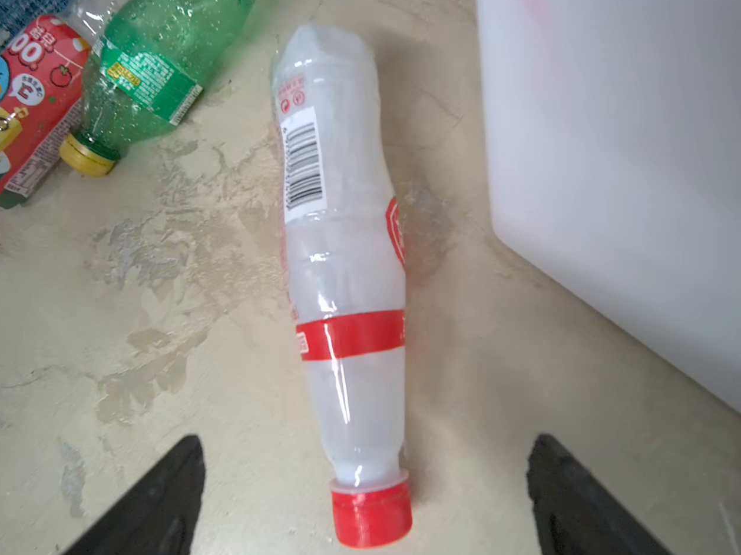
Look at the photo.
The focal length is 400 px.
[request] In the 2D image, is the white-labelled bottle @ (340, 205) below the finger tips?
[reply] No.
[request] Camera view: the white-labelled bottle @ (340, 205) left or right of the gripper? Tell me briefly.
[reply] Hmm, left.
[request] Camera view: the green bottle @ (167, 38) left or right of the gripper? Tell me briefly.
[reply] Hmm, left.
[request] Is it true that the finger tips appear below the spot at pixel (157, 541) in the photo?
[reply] No.
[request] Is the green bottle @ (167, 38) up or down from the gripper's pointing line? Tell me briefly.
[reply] The gripper should go up.
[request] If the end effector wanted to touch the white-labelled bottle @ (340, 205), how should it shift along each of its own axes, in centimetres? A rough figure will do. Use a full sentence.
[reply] It's 1 centimeter to the left, 3 centimeters up and 9 centimeters forward.
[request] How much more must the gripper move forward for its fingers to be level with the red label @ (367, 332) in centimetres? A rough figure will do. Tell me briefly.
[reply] Still 6 centimeters.
